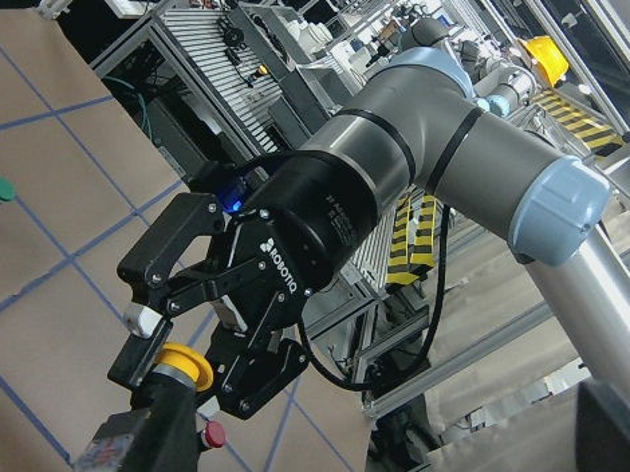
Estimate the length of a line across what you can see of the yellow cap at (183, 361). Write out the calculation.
Actual span ≈ 3.6 cm
Opposite edges: (163, 347), (212, 381)
Span in the image = √((212 - 163)² + (381 - 347)²) = 60 px
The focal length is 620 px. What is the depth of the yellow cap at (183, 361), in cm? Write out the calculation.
Depth = focal length · actual span / span in the image = 620 · 3.6 / 60 = 37.2 cm
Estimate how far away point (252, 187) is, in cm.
46.0
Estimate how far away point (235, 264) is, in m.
0.374
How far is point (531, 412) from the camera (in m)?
2.064
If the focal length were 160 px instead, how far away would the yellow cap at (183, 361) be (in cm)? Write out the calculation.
Depth = focal length · actual span / span in the image = 160 · 3.6 / 60 = 9.6 cm
